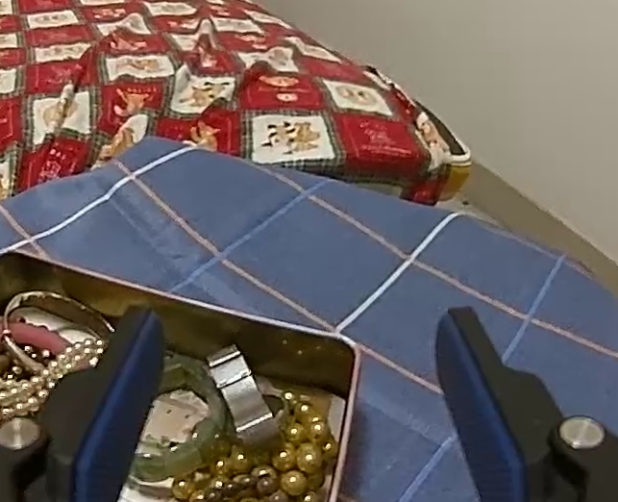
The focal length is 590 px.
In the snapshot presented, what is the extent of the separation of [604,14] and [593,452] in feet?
4.605

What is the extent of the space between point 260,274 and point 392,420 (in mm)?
132

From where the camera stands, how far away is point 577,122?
1340mm

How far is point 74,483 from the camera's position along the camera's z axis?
75 millimetres

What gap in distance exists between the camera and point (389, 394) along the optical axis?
12.59 inches

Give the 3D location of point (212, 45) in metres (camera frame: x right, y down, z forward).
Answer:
(-0.123, -0.260, 0.713)

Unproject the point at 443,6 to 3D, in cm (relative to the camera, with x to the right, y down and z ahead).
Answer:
(40.5, -71.3, 160.0)

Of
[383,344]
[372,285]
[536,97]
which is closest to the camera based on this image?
[383,344]

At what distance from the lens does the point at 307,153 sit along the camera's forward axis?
1.770 ft

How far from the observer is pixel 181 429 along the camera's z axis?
11.09 inches

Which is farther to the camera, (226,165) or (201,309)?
(226,165)

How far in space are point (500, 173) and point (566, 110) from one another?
11.80 inches

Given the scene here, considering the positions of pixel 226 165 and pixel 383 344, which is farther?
pixel 226 165

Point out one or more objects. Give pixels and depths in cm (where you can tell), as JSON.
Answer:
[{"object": "pearl strand", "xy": [2, 387]}, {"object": "green jade bangle", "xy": [182, 441]}, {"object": "blue plaid cloth", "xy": [502, 283], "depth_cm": 40.3}, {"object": "silver cuff", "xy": [236, 389], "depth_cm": 27.5}]

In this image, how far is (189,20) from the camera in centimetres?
82.2

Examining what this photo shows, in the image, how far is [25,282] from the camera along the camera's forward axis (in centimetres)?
30.6

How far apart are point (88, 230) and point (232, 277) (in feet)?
0.340

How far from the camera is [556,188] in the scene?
4.768 feet
